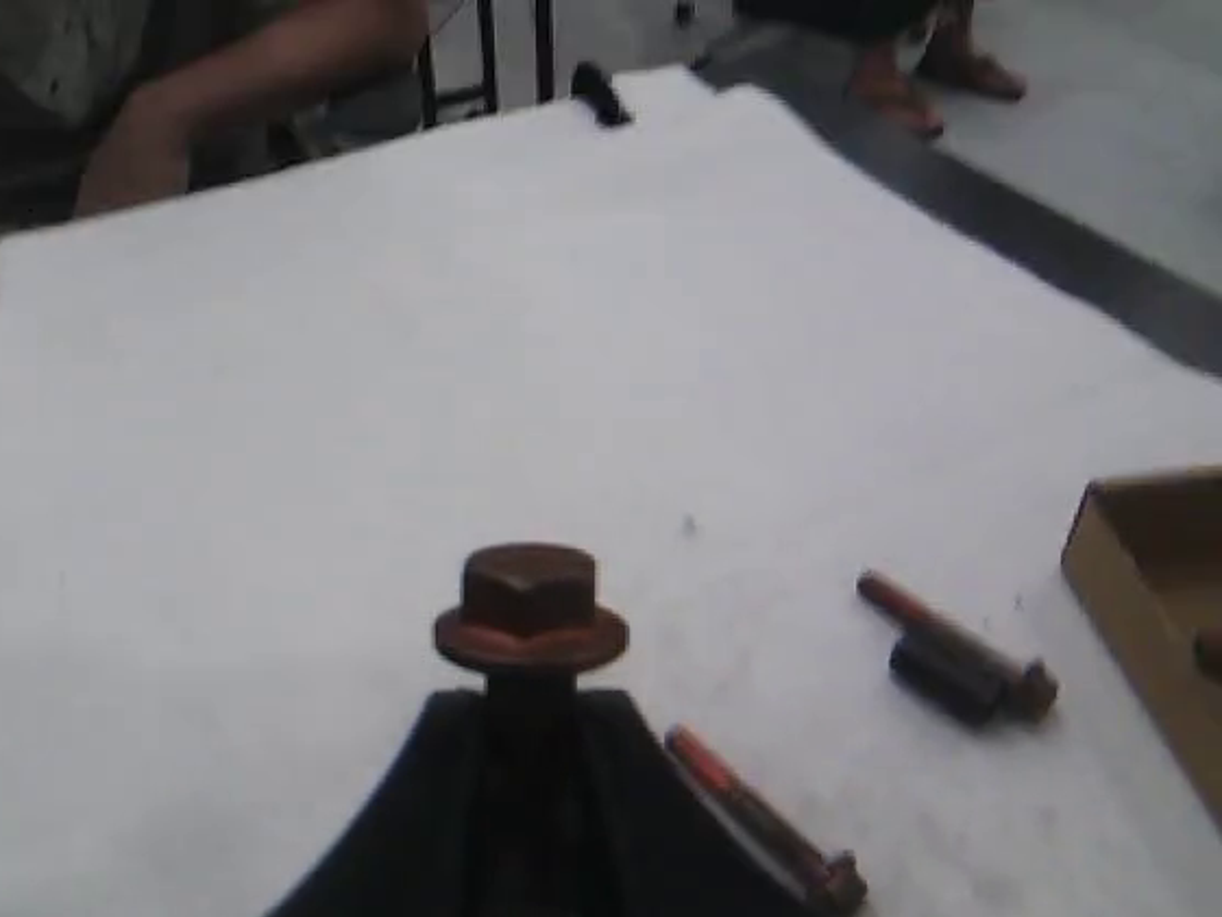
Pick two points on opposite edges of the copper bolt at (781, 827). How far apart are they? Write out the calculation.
True size ≈ 7.7 cm
Endpoints: (679, 726), (860, 906)
Size in pixels = sqrt((860 - 679)^2 + (906 - 726)^2) = 255 px
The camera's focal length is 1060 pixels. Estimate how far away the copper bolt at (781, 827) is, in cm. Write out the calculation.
Depth = focal length * true size / size in pixels = 1060 * 7.7 / 255 = 32.0 cm
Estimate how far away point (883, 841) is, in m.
0.329
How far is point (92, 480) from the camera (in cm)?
46.8
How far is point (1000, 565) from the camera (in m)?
0.410
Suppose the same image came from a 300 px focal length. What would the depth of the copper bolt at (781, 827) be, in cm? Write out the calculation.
Depth = focal length * true size / size in pixels = 300 * 7.7 / 255 = 9.1 cm
